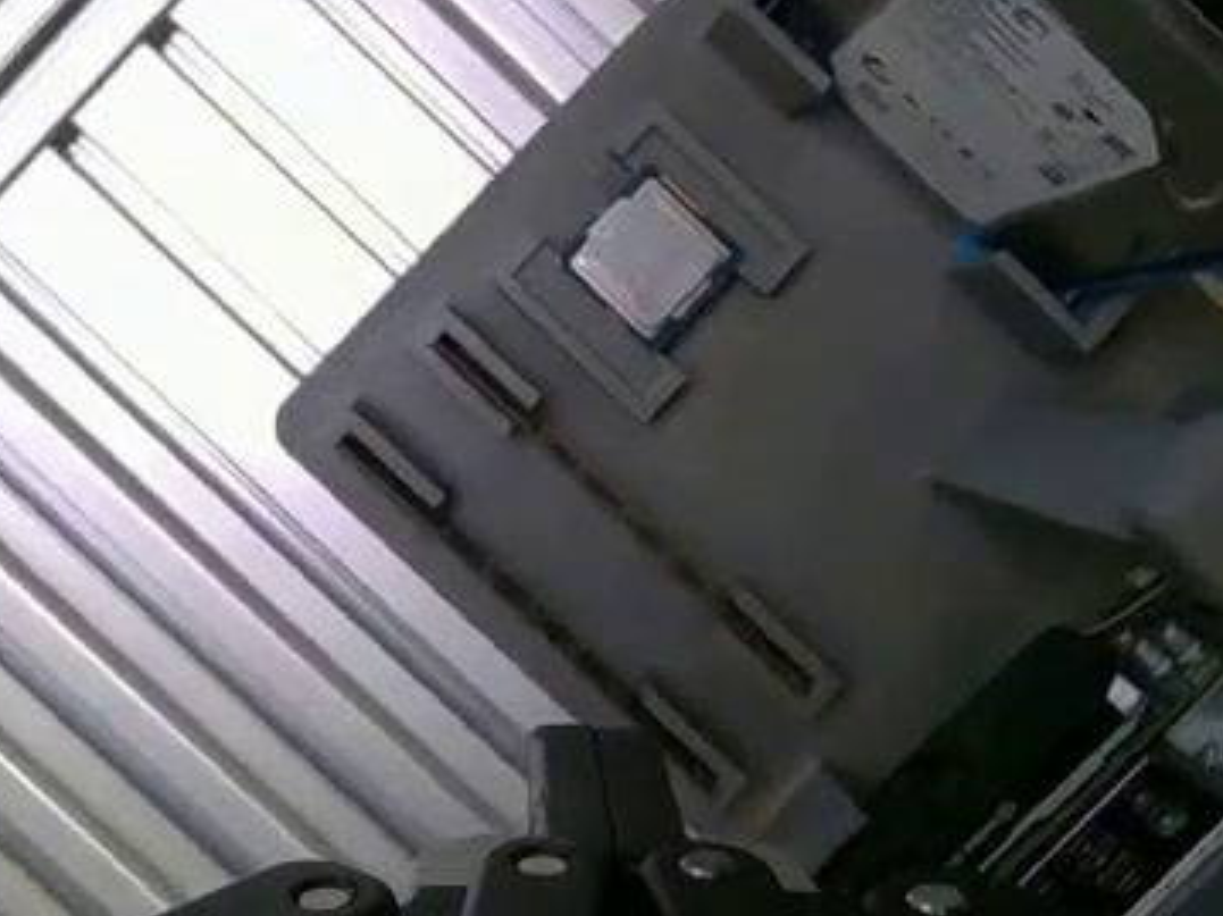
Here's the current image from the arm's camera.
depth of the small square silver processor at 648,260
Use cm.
35.4 cm
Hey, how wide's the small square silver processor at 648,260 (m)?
0.035 m
